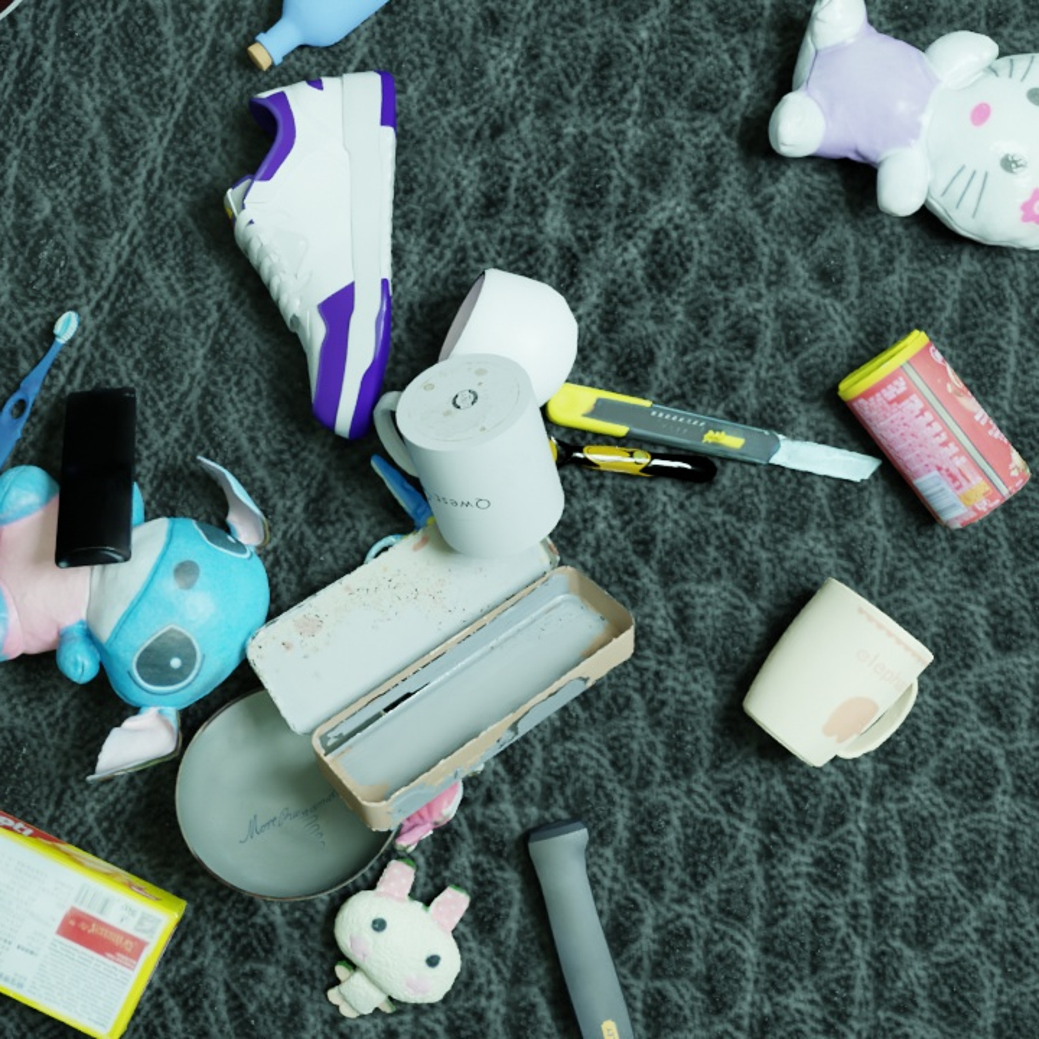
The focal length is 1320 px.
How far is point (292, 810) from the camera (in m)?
0.81
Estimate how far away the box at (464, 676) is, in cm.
83.8
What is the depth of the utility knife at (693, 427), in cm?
90.2
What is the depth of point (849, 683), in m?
0.83
